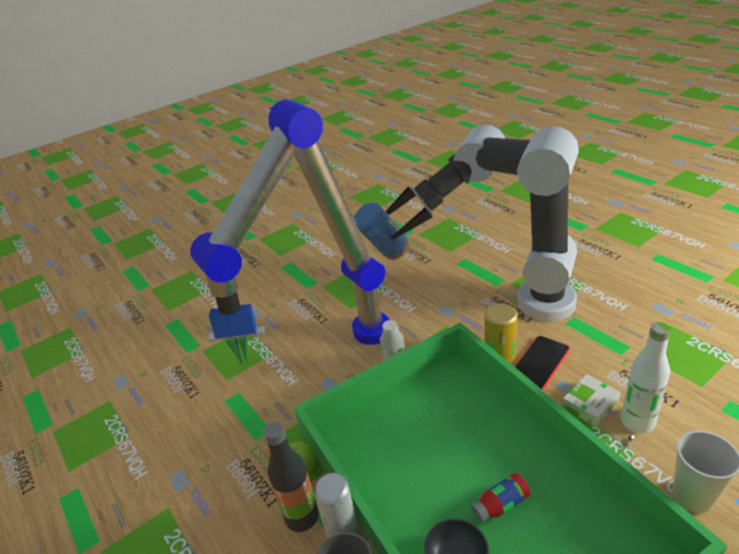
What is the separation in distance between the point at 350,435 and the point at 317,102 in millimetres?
1978

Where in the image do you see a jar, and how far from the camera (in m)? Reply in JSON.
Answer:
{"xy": [381, 231], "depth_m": 1.377}

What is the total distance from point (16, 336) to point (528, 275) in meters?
1.310

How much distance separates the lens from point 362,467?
105.1 cm

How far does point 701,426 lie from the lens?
1.044 m

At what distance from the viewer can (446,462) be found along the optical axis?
1.040 meters

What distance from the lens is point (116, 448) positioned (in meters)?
1.157

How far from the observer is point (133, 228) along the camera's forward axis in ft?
6.249

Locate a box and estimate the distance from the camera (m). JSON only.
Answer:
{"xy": [590, 400], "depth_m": 1.086}

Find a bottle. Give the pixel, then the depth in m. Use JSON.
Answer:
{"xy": [501, 498], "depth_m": 0.926}

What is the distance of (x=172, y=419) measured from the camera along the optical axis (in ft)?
3.946

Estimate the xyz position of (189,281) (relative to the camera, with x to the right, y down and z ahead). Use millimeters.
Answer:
(-507, 12, 1614)

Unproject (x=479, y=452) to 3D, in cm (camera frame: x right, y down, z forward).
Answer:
(20.2, 32.3, 104.8)

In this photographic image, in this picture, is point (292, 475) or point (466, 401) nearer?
point (292, 475)

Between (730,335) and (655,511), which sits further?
(730,335)

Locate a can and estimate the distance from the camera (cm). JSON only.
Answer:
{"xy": [502, 330], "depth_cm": 115.7}

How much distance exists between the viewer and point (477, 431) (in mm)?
1086

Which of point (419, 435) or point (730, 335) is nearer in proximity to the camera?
point (419, 435)

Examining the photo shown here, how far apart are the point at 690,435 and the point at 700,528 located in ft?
0.472

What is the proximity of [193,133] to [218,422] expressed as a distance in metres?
1.742

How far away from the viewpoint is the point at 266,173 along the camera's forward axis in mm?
978
